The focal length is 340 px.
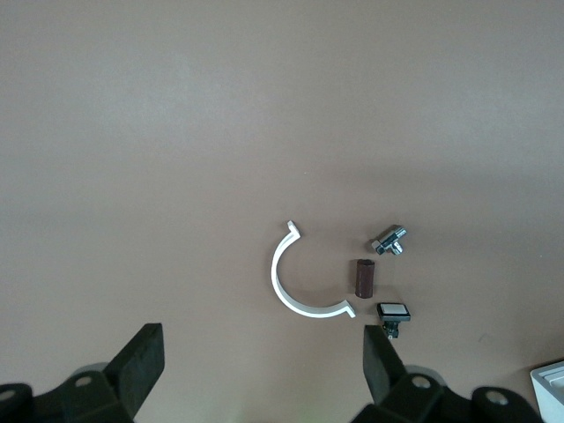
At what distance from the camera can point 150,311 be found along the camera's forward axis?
617mm

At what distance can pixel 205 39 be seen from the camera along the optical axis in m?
0.510

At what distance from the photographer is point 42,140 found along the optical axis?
0.550 metres

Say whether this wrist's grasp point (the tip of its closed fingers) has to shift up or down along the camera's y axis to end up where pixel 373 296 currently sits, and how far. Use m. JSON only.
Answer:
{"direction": "down", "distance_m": 0.081}

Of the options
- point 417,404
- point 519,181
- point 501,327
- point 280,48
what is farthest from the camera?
point 501,327

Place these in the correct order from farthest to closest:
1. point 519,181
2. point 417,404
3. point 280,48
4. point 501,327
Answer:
point 501,327, point 519,181, point 280,48, point 417,404

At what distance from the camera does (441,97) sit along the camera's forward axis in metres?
0.523

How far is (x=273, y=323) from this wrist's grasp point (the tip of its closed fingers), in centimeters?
47.3

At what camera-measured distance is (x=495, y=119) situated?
528 millimetres

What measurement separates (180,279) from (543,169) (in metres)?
0.632

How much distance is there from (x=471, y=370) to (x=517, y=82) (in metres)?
0.506

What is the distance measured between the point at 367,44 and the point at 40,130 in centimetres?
53.4

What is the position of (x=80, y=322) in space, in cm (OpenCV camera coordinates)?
(-37.6, 19.7, 62.4)

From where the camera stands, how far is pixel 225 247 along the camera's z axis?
0.586 metres

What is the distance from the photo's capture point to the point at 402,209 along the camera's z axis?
564 millimetres

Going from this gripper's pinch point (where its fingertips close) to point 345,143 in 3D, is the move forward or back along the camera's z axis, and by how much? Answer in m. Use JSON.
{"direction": "forward", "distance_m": 0.377}

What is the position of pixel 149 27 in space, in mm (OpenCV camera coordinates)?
(-203, -281, 508)

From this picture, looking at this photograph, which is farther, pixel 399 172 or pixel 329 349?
pixel 329 349

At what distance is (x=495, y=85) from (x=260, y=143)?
0.371 m

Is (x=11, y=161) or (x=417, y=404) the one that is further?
(x=11, y=161)

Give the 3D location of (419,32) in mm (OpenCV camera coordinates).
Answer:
(200, -271, 502)

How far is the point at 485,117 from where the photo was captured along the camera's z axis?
52.8 centimetres

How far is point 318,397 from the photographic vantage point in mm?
652

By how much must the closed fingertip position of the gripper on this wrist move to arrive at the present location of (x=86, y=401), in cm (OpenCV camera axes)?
(-4.5, -1.0, -6.9)

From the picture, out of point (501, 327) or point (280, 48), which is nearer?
point (280, 48)

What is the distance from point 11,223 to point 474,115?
0.787 meters

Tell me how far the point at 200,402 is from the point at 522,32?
2.725 feet
